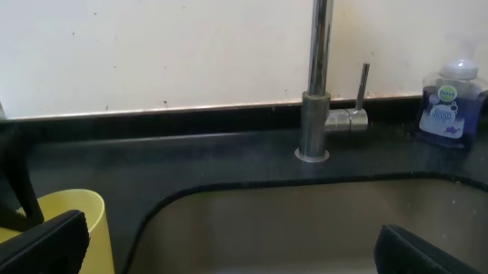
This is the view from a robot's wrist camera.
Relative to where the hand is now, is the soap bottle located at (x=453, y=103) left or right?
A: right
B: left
A: right
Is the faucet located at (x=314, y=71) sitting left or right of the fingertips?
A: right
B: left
A: right
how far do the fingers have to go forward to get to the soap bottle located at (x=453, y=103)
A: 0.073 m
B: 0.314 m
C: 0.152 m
B: 0.314 m
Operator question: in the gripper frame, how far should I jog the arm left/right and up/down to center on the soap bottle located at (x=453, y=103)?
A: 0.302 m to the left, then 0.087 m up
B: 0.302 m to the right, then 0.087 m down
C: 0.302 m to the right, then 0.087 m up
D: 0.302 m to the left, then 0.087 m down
B: 0.302 m to the right, then 0.087 m down
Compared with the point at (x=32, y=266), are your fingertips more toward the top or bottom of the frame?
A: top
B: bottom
A: top
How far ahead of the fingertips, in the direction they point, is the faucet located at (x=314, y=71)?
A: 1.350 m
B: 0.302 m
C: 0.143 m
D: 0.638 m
B: 0.302 m
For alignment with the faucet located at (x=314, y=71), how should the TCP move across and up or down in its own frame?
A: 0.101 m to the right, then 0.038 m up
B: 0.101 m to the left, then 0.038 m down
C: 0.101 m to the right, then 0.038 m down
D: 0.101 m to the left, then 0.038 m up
C: 0.101 m to the right, then 0.038 m down
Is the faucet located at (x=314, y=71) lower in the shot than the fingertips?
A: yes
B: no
B: no
